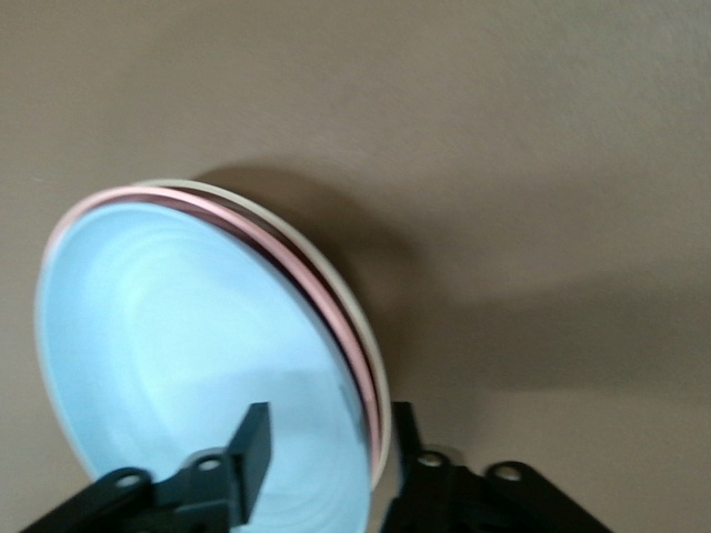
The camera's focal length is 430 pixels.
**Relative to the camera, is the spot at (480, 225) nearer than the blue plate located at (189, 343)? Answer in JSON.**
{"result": true}

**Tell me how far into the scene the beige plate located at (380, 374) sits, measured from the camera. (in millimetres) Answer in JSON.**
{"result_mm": 167}

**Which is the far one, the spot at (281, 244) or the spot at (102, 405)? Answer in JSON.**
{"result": "spot at (102, 405)"}

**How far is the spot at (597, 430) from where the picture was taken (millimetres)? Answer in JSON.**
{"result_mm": 170}

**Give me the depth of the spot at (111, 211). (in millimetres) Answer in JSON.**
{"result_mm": 178}

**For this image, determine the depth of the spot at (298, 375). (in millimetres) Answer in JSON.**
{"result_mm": 192}

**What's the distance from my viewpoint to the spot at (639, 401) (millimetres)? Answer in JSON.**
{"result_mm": 161}

